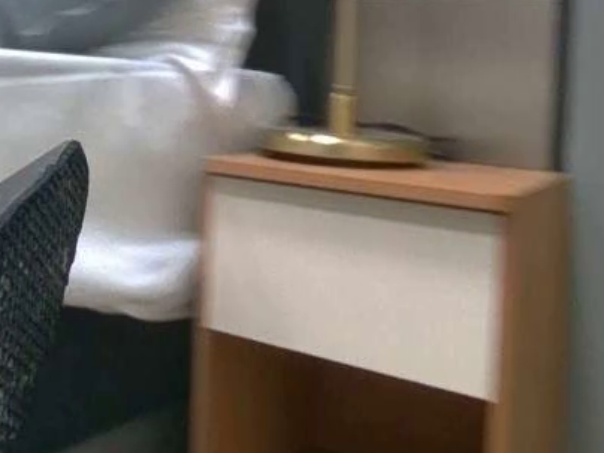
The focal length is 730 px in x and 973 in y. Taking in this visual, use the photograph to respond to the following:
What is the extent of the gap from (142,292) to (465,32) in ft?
1.715

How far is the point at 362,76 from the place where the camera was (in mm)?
1111

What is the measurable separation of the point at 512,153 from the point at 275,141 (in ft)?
1.129

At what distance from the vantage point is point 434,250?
768 mm

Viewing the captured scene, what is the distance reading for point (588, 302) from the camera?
0.981 m

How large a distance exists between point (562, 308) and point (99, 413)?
0.610 metres

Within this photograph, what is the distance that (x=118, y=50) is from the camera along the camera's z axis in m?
0.907

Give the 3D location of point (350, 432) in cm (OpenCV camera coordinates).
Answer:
(7.7, 24.1, 116.6)

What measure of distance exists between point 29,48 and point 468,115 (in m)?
0.588

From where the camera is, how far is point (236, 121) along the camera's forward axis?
942 mm

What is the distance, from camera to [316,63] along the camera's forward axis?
3.559ft

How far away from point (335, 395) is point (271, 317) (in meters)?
0.335

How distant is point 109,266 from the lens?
2.674 ft

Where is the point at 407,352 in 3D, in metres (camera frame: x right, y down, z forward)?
(0.115, 0.101, 0.799)

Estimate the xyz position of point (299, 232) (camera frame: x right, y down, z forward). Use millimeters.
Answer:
(-2, 4, 839)

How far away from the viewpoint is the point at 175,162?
2.893 feet

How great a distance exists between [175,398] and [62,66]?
1.192 feet

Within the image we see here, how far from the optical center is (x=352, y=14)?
95.2cm
